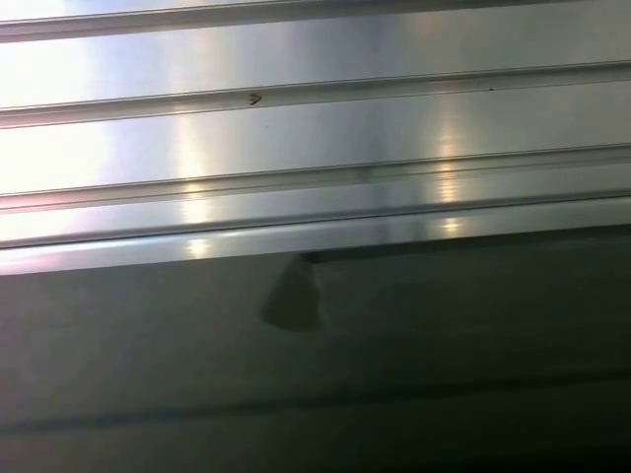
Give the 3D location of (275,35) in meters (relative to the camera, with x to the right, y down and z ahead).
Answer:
(-0.018, -0.096, 0.183)

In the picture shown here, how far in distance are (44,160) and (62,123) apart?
0.020m

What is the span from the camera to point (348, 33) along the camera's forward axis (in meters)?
0.183

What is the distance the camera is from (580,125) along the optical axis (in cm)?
18.9

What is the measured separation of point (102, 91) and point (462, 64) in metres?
0.171

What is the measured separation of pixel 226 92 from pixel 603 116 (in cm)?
18.3

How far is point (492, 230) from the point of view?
20.7 centimetres

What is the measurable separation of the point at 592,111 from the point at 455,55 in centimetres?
7.3

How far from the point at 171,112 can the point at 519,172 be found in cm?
17.9

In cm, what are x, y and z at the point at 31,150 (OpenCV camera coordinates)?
(-13.5, -4.3, 18.5)

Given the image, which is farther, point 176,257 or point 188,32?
point 176,257

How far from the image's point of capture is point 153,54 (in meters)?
0.182

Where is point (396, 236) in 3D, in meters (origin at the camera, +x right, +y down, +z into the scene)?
(0.044, -0.002, 0.207)

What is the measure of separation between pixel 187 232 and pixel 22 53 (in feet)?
0.363

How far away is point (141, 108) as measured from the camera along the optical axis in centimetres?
18.4

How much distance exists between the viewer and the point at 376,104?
0.187 m

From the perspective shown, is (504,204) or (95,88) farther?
(504,204)

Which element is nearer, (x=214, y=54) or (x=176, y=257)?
(x=214, y=54)

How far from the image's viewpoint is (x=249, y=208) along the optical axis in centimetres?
20.3

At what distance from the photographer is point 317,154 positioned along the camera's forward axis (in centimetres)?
19.0

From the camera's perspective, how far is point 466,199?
0.205m
